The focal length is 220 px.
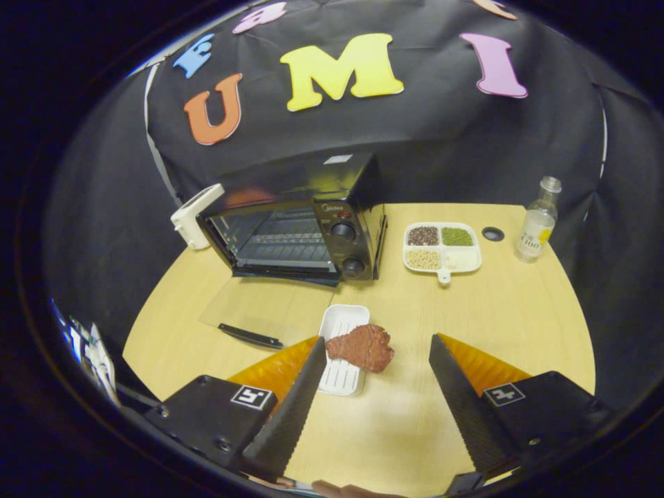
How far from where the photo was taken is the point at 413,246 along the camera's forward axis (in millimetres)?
410

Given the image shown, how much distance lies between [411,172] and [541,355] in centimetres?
60.5

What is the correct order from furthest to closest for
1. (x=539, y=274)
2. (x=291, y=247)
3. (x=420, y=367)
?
(x=291, y=247)
(x=539, y=274)
(x=420, y=367)

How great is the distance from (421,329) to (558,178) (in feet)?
2.38

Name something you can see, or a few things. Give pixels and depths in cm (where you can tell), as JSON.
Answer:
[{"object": "white box", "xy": [194, 214]}, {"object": "black cap", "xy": [492, 234], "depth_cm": 38.3}, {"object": "small white ribbed tray", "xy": [341, 325], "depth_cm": 31.6}, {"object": "clear bottle", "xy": [539, 220]}, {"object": "black toaster oven", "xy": [303, 225], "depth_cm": 51.6}, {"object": "white divided dish", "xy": [462, 261], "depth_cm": 34.8}]

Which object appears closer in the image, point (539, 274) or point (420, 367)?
point (420, 367)

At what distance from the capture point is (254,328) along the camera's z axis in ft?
1.24

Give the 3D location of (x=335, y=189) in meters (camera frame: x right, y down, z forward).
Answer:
(0.002, -0.093, 0.294)

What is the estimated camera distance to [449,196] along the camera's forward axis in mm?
597

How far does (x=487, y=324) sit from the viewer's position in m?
0.25

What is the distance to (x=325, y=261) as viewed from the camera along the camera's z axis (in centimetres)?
39.5

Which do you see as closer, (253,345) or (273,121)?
(253,345)

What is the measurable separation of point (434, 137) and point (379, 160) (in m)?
0.17

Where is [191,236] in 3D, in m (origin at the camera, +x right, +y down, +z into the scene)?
(-0.474, -0.050, 0.630)

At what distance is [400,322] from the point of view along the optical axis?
0.31 meters

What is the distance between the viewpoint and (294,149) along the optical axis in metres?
0.63

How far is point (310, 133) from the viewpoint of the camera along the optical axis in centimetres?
58.2

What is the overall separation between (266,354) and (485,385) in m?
0.35
